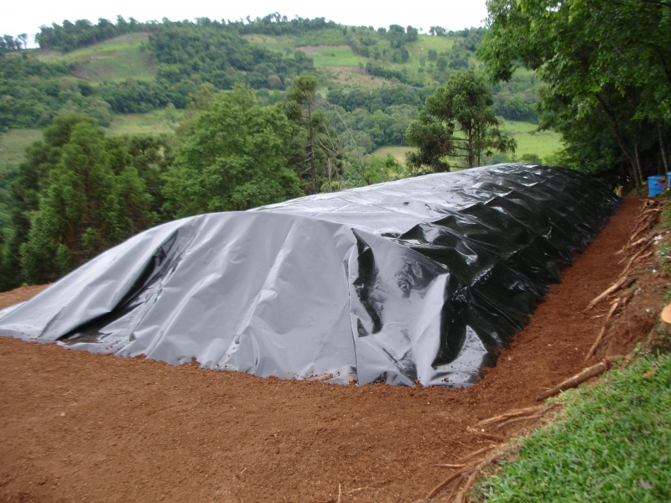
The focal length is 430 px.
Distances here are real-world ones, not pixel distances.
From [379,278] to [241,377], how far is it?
158 centimetres

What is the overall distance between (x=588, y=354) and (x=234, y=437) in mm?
2874

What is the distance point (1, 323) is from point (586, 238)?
937 cm

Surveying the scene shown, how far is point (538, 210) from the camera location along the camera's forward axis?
7.89 metres

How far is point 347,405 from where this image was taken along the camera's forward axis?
3252 millimetres

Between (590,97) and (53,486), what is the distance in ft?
33.3

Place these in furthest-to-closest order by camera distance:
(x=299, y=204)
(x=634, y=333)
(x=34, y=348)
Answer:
(x=299, y=204) > (x=34, y=348) > (x=634, y=333)

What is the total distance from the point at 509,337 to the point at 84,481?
11.7 feet

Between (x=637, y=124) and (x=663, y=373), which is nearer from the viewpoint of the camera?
(x=663, y=373)

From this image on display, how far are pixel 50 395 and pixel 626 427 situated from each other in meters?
4.14

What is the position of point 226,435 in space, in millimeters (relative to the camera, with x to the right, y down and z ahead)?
(-754, 1269, 2998)

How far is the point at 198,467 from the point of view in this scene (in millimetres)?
2699

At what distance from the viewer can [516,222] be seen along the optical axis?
22.2 feet

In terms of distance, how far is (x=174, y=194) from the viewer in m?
25.6

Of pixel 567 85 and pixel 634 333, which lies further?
pixel 567 85

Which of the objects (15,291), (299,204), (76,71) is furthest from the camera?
(76,71)

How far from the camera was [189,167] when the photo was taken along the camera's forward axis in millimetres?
25047

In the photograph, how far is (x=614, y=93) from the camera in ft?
44.0

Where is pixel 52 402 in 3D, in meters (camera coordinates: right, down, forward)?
(-2.31, 1.24, 3.55)

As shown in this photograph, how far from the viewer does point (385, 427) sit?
2.96 m

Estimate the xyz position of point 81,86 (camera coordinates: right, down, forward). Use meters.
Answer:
(-36.97, -24.01, 63.38)

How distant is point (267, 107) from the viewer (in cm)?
2903
